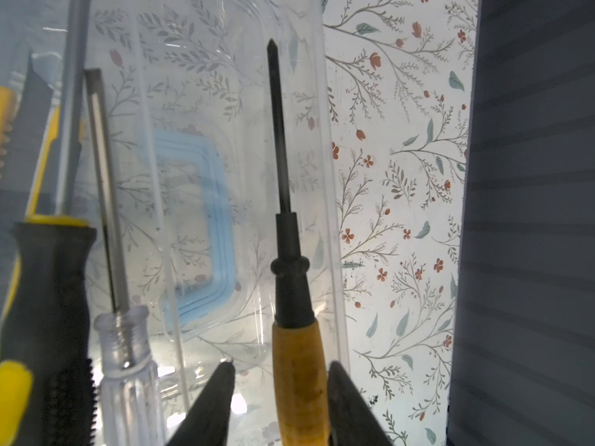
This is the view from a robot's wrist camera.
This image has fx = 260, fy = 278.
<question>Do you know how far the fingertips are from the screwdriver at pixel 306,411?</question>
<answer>roughly 0.7 in</answer>
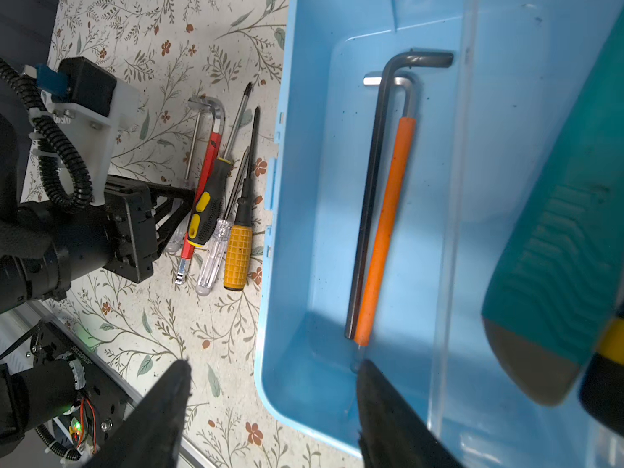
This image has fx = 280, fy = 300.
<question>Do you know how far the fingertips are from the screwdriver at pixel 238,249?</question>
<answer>roughly 6.5 in</answer>
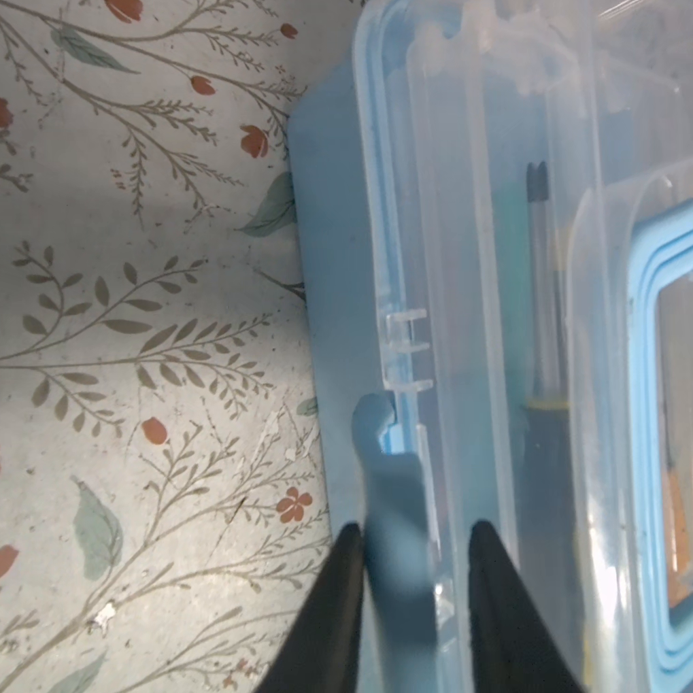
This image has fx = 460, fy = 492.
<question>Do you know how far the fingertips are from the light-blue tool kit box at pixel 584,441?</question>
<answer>roughly 1.7 in</answer>
